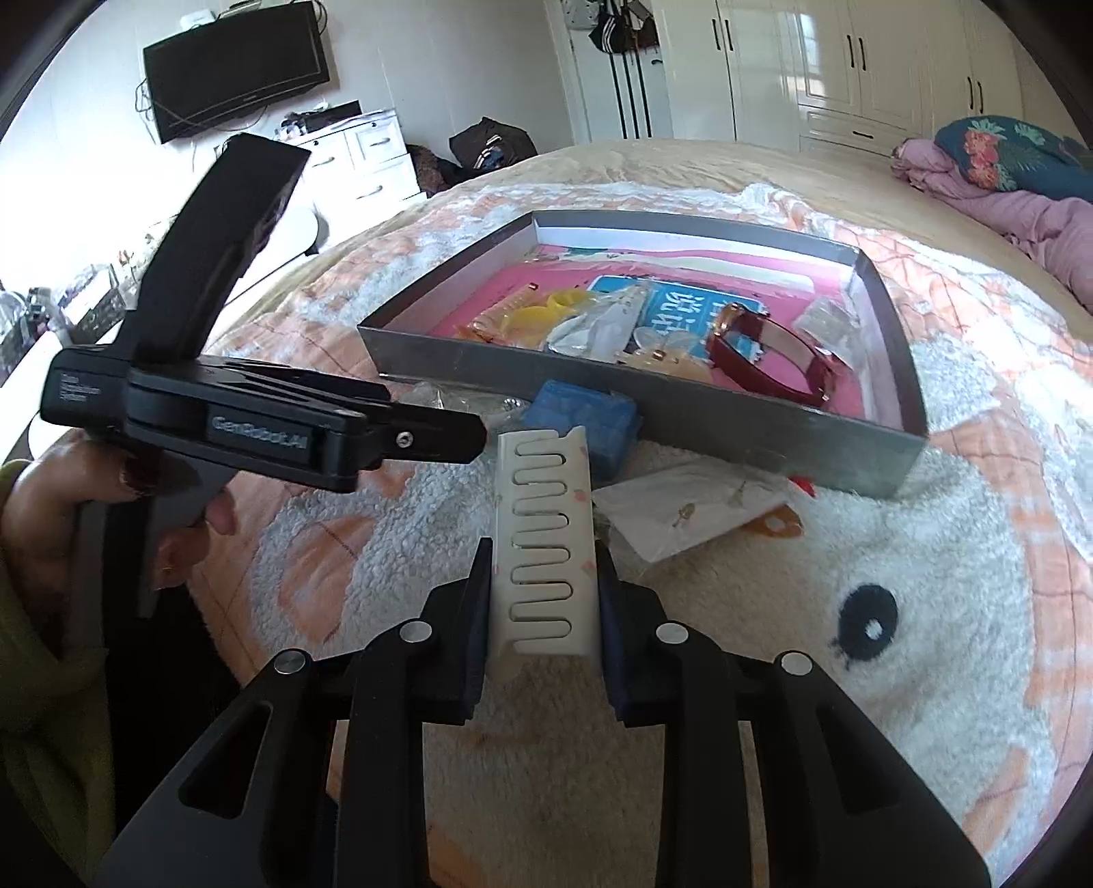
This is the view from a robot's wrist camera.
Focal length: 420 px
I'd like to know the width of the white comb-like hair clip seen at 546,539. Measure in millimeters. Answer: 27 millimeters wide.
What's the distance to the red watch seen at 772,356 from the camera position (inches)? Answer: Maybe 8.2 inches.
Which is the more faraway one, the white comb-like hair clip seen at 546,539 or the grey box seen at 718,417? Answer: That's the grey box.
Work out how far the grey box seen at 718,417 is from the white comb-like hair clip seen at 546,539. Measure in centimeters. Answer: I'd say 8.8 centimeters.
